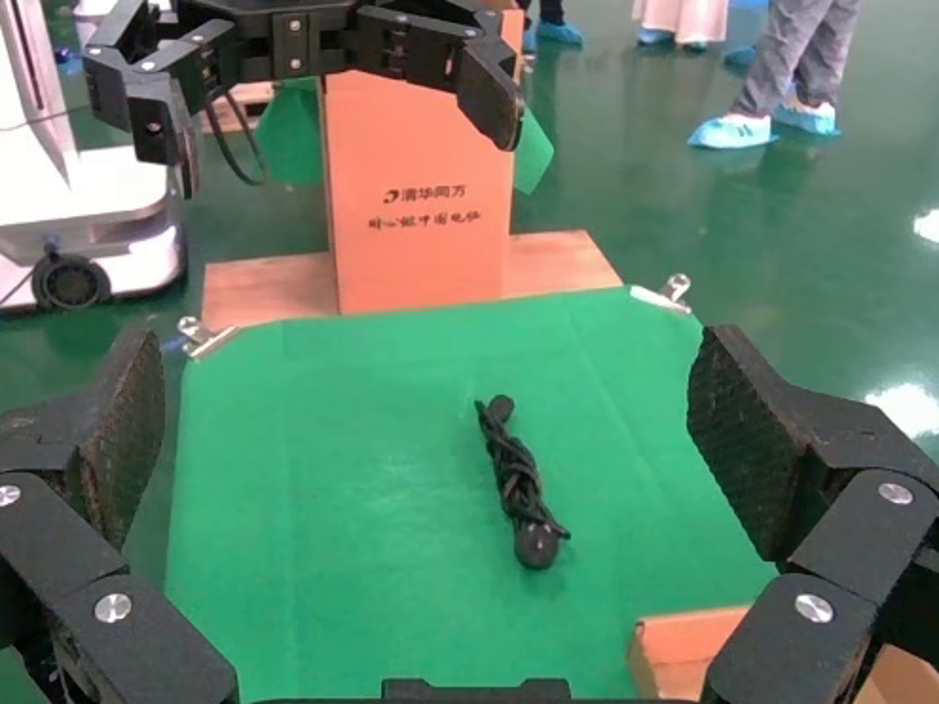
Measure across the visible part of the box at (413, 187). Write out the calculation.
True size: about 39.3 cm
Edges: (329, 194), (511, 181)
Size in pixels = sqrt((511 - 329)^2 + (194 - 181)^2) = 182 px
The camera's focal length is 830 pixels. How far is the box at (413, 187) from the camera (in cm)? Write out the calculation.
Distance from the camera = focal length * true size / size in pixels = 830 * 39.3 / 182 = 179.2 cm
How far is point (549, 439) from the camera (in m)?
0.800
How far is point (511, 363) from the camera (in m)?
0.898
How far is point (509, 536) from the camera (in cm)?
70.4
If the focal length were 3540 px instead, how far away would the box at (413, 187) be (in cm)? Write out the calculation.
Distance from the camera = focal length * true size / size in pixels = 3540 * 39.3 / 182 = 764.4 cm
